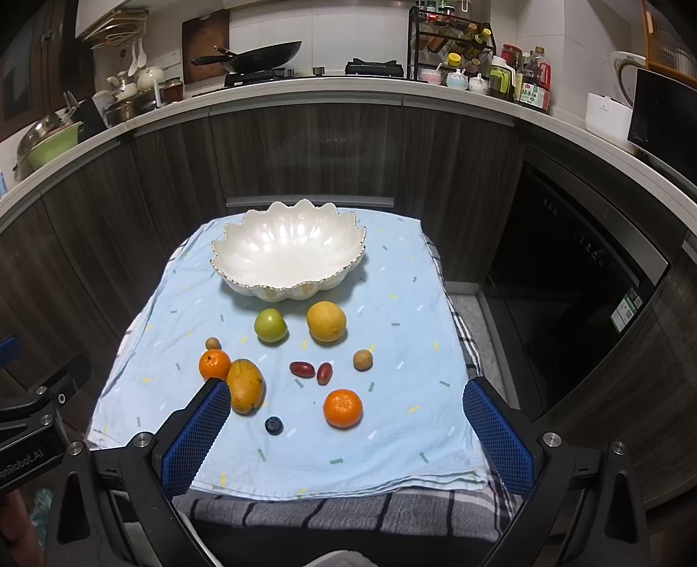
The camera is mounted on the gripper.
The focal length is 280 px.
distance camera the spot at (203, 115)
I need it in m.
Roughly 0.697 metres.
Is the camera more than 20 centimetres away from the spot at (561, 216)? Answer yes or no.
Yes.
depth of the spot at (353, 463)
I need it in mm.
Roughly 268 millimetres.
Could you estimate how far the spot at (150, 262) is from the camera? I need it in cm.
Roughly 97.7 centimetres.
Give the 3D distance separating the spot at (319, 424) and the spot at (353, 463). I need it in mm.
Roughly 65 millimetres.
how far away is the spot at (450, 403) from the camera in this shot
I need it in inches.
Roughly 12.5 inches.
